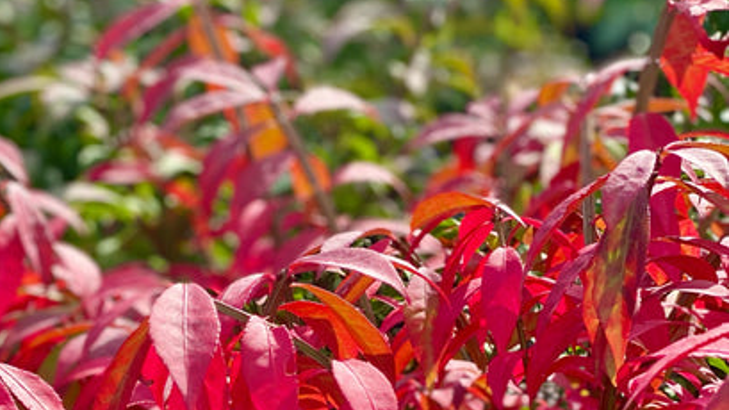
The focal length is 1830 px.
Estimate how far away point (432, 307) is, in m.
0.58
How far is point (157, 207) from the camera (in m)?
0.99
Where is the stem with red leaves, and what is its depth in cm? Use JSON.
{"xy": [671, 13], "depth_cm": 64.2}
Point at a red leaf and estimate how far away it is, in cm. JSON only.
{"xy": [619, 255], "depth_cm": 54.4}
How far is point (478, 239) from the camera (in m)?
0.61
